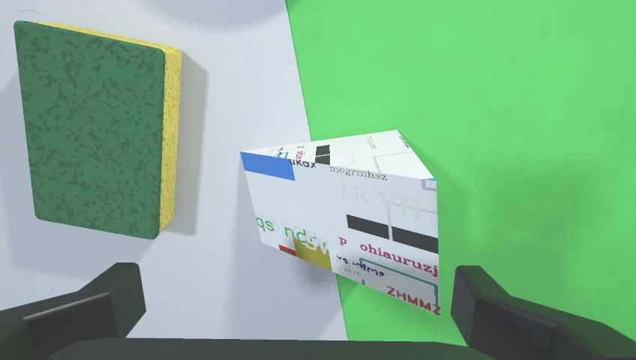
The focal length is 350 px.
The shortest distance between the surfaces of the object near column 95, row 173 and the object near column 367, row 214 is 3.8cm.
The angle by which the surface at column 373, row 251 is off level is 41 degrees.
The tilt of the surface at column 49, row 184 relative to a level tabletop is 0 degrees.
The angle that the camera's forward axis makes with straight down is 22 degrees.
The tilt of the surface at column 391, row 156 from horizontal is 90 degrees.
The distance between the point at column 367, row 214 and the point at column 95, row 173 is 15.1cm.
